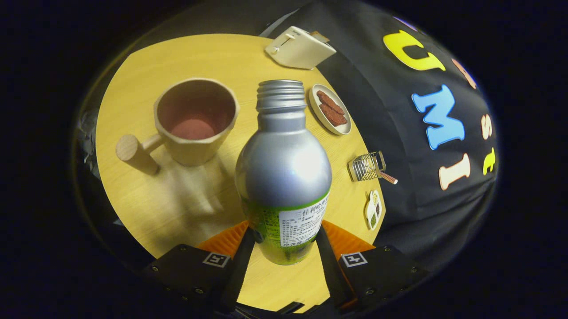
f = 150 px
In the comparison between the wooden cup at (195,119) and the silver bottle at (284,177), the closer to the camera is the silver bottle.
When pixel (376,83) and pixel (210,235) are compared by camera distance, the farther is pixel (376,83).
Of pixel (362,136) and pixel (244,196), the shallower in depth is pixel (244,196).
Measured from the camera, pixel (366,166) is forty-three centimetres away.
